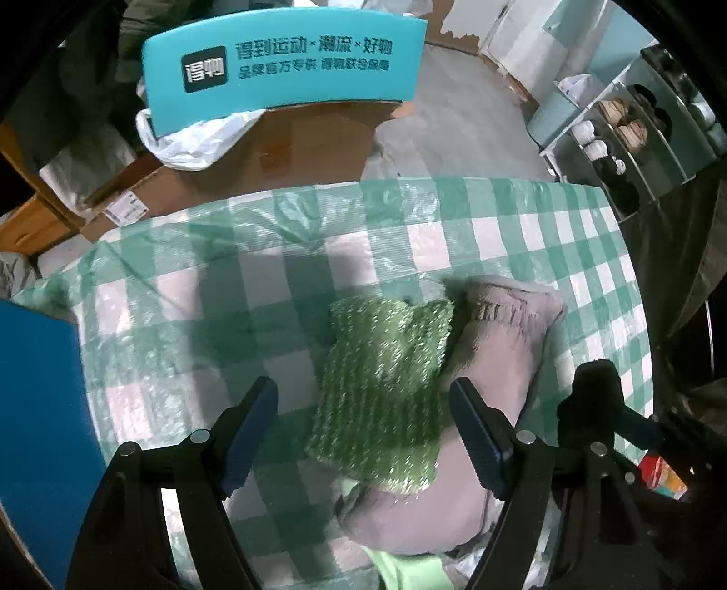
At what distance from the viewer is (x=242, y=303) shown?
0.530 ft

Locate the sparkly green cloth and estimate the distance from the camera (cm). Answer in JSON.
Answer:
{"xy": [386, 390], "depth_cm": 13.8}

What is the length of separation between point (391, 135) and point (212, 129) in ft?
1.94

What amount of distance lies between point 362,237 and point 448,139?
0.78 m

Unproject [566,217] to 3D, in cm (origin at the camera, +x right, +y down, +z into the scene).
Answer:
(22.5, -9.8, 23.4)

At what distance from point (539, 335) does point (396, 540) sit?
0.520 feet

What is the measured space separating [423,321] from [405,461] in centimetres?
7.3

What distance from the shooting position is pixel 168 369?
0.14 meters

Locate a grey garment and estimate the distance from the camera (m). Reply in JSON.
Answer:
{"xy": [495, 363], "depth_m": 0.134}

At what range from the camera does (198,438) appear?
2.67 inches

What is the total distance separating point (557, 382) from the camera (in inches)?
8.20

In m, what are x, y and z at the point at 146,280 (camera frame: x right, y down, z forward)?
(-0.140, -0.017, 0.141)

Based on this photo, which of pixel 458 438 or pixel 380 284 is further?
pixel 380 284

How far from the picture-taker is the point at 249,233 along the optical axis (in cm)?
16.3

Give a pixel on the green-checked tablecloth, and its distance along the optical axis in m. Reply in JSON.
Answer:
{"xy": [218, 326], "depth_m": 0.155}

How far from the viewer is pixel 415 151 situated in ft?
2.27

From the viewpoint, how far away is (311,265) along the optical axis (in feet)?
0.57

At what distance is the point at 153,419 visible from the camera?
127 millimetres

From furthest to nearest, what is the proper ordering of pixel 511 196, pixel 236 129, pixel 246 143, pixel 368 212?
pixel 246 143 → pixel 236 129 → pixel 511 196 → pixel 368 212
